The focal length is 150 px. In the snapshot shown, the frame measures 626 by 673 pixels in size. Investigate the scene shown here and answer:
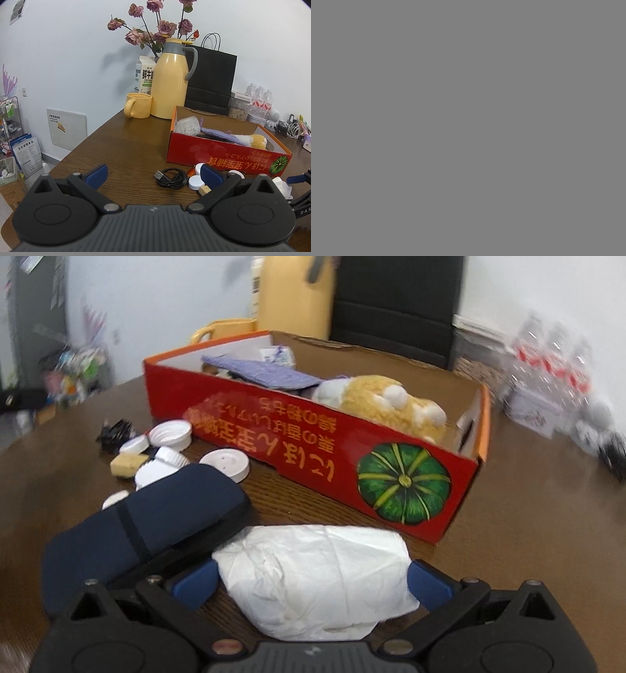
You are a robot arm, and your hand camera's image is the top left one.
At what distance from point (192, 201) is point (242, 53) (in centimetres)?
79.0

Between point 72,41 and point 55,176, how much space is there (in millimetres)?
924

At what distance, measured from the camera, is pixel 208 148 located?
265 mm

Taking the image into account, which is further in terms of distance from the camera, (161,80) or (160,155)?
(161,80)

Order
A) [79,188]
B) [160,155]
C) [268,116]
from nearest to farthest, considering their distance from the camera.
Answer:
[79,188], [160,155], [268,116]

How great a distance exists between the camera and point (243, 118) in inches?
24.21

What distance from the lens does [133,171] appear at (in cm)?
26.2

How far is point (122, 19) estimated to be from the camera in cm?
64.0

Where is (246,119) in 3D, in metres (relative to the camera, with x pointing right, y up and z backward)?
(0.454, 0.051, -0.615)

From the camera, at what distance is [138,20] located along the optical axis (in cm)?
63.3

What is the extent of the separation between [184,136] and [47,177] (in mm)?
228

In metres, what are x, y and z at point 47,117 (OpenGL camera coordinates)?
(-0.885, 0.098, -0.970)

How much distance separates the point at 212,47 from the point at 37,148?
1.613 meters

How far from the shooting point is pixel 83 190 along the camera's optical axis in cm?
7.1

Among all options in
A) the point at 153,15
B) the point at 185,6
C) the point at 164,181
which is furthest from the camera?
the point at 153,15

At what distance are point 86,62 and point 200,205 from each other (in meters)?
0.955

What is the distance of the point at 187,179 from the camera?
0.233 metres

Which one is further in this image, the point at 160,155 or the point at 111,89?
the point at 111,89

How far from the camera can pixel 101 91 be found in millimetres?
826

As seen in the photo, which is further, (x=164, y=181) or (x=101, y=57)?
(x=101, y=57)

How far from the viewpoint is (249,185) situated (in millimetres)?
78

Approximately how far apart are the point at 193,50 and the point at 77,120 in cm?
85.7

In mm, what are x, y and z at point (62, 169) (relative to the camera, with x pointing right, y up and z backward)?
(-173, -76, -229)
